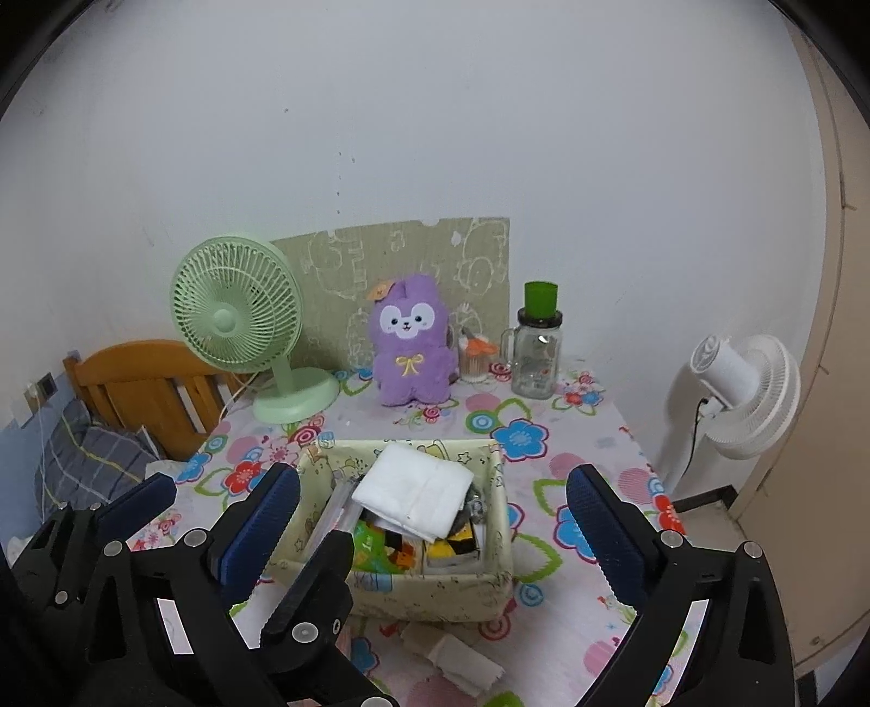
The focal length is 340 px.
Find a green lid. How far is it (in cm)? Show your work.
Position in the image: (539, 293)
Edges: (540, 319), (541, 281)
Apparent size = sqrt((541 - 540)**2 + (319 - 281)**2) = 38 px
True size ~ 5.7 cm
Distance from the camera = focal length * true size / apparent size = 340 * 5.7 / 38 = 51.0 cm
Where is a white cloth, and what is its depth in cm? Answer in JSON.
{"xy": [415, 489], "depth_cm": 27.6}
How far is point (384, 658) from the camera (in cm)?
21.1
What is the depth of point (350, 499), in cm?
29.1
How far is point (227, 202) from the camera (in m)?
0.51
